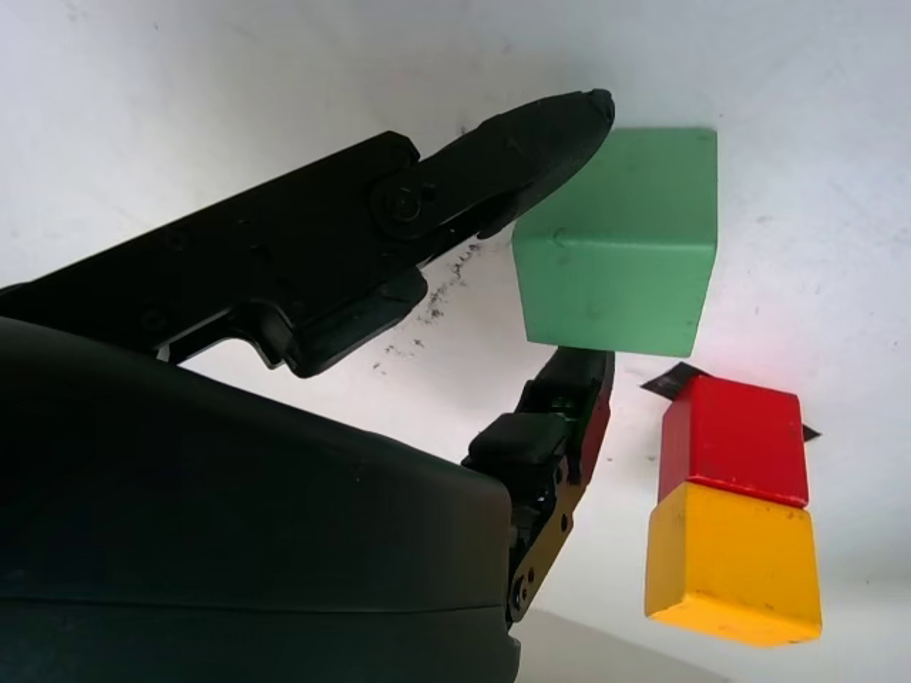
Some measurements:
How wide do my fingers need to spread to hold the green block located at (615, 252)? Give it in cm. 4.6
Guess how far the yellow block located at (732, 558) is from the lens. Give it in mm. 204
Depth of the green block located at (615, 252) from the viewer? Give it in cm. 13.2
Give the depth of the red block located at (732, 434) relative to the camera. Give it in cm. 22.8
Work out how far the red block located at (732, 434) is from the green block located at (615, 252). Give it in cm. 13.4
